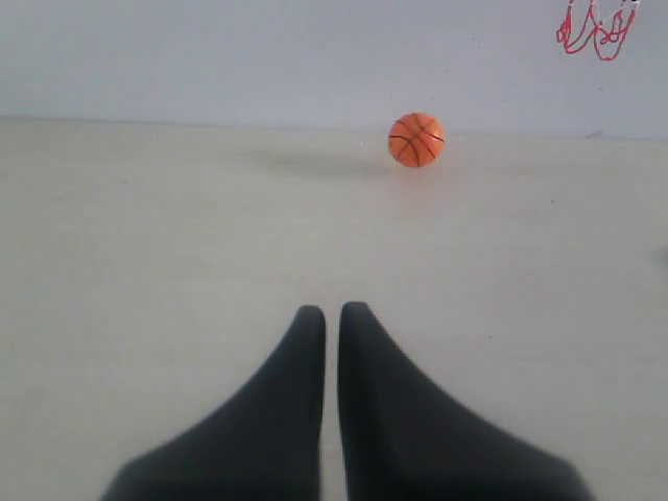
Find the real distance, not the image one, between pixel column 217, row 193 and pixel column 169, row 368. Use centimeters. A rough figure will do. Leave out the unit.
24
distance camera pixel column 217, row 193
Use centimeters. A rough figure will do. Leave out the unit.
54
Estimate the camera's range to pixel column 169, row 368. Use centimeters. A rough figure will do. Leave out the unit.
34
